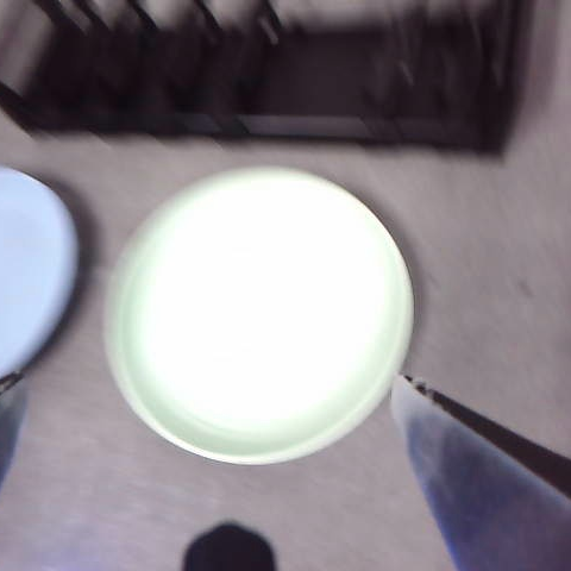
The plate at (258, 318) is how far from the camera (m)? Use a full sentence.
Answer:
In this image, the depth of the plate at (258, 318) is roughly 0.374 metres.
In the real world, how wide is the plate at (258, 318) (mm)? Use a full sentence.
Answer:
The estimated width of the plate at (258, 318) is 208 millimetres.
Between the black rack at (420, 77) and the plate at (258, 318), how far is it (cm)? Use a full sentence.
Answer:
Going straight from the plate at (258, 318) to the black rack at (420, 77) covers 21.4 centimetres.
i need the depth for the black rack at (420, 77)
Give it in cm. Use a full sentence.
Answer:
In camera coordinates, the black rack at (420, 77) has a depth of 39.6 centimetres.
